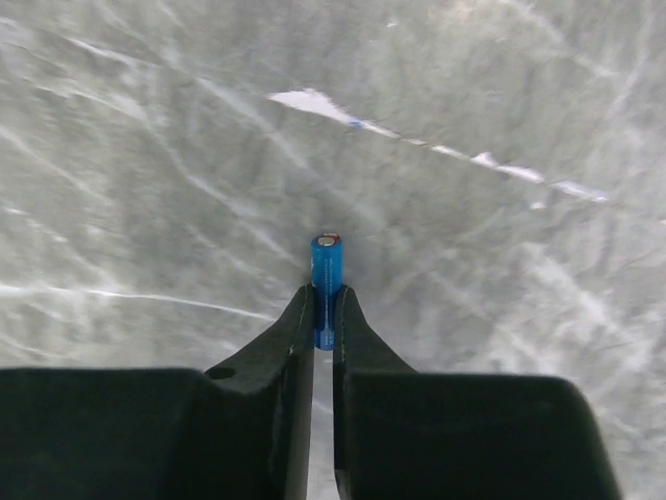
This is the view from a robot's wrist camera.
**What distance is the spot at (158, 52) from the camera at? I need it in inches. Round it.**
Around 5 inches.

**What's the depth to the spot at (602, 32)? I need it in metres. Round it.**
Around 0.11 metres.

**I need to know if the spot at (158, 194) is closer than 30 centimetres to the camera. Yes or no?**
Yes.

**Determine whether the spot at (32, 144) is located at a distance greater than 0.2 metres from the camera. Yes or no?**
No.

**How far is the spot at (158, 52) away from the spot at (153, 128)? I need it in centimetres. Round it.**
Around 2 centimetres.

